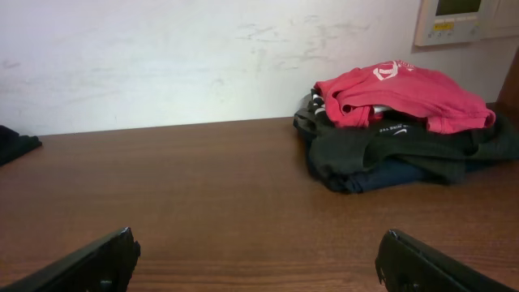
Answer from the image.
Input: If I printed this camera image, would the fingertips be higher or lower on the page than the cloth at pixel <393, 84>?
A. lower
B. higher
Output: A
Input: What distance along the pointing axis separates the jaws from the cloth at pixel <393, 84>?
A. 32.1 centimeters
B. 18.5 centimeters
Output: A
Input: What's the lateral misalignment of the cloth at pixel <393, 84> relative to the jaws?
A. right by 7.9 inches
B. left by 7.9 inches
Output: A
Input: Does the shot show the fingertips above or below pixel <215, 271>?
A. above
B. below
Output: A
